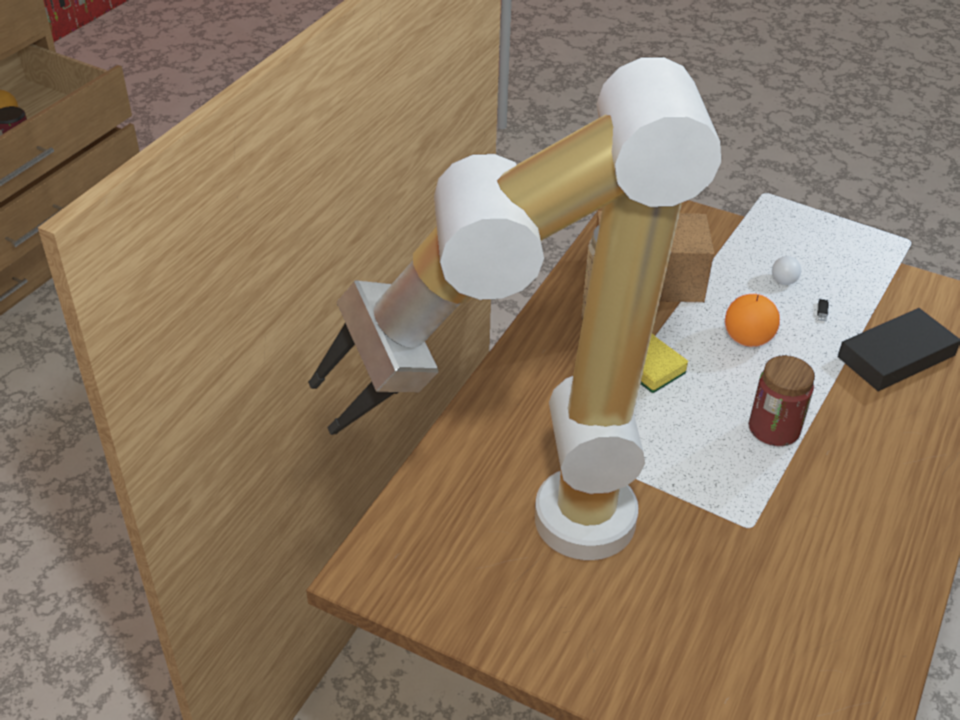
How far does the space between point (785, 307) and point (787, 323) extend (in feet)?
0.117

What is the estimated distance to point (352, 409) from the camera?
1.194m

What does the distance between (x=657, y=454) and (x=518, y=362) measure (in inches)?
9.45

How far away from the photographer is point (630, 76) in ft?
3.382

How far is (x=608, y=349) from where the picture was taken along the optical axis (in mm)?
1170

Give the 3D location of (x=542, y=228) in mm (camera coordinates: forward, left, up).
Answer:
(1045, -56, 117)

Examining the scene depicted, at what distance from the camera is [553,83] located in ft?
12.093

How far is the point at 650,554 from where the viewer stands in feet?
4.491

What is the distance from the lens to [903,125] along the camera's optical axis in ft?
11.615

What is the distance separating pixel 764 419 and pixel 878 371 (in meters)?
0.203

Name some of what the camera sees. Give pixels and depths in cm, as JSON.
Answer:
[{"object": "box", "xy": [898, 349], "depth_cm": 159.2}, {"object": "jar", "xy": [782, 400], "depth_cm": 143.7}]

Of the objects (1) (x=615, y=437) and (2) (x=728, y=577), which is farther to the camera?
(2) (x=728, y=577)

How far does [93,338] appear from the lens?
47.78 inches

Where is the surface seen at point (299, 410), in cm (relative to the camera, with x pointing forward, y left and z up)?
(168.8, 26.0, -7.3)

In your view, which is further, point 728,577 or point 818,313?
point 818,313

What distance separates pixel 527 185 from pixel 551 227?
44 millimetres

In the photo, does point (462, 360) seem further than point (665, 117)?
Yes

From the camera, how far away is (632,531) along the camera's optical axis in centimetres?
136.9
